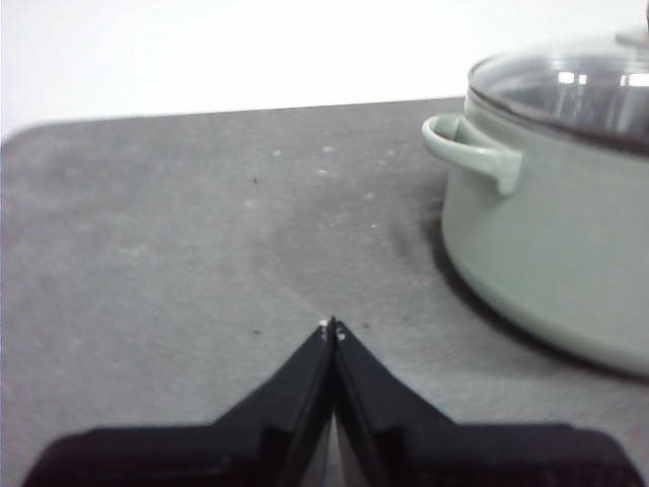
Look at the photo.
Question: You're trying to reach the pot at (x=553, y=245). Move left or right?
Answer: right

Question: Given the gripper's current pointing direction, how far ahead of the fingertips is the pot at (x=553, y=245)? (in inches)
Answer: 4.4

